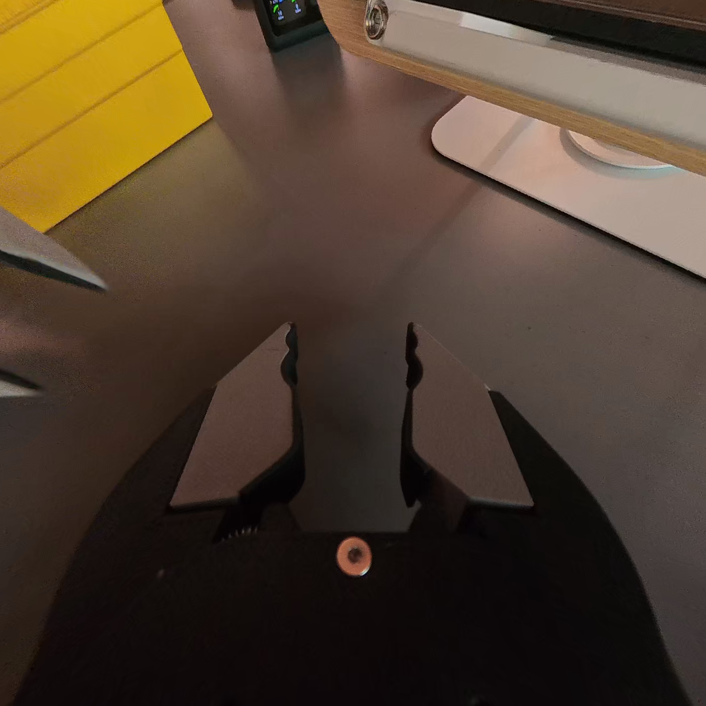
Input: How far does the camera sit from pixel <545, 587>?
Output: Depth: 1.8 in.
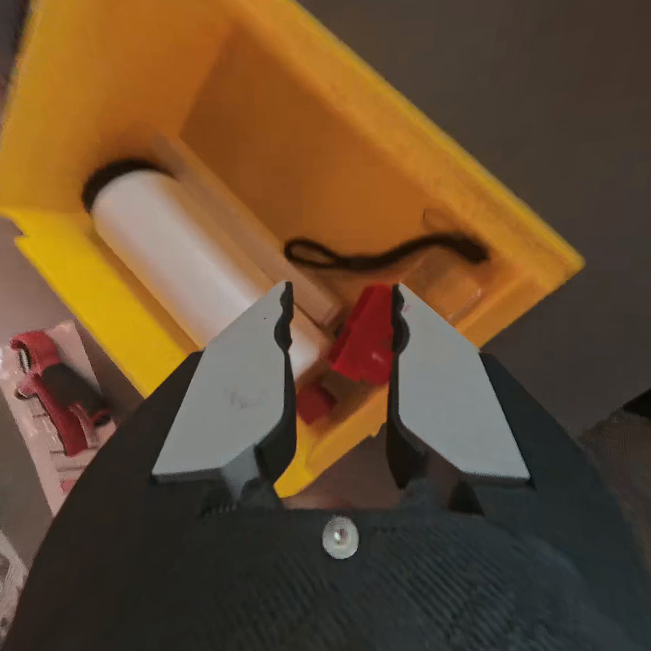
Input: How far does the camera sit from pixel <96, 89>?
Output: Depth: 8.4 in.
